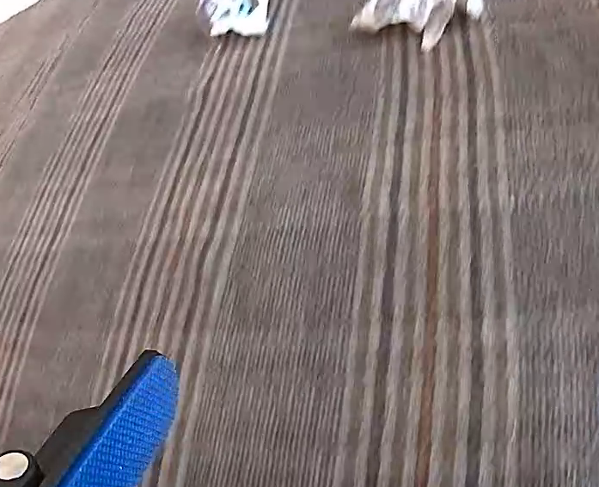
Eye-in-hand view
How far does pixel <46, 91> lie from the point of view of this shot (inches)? It's about 16.6 in away.
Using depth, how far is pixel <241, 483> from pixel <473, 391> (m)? My estimate is 0.090 m.
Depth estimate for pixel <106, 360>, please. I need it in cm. Estimated at 23.5 cm.
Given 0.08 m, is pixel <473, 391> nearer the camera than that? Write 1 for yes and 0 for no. 0
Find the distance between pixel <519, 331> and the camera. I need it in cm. Depth: 16.8 cm.
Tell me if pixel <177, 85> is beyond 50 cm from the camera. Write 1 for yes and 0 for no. 0
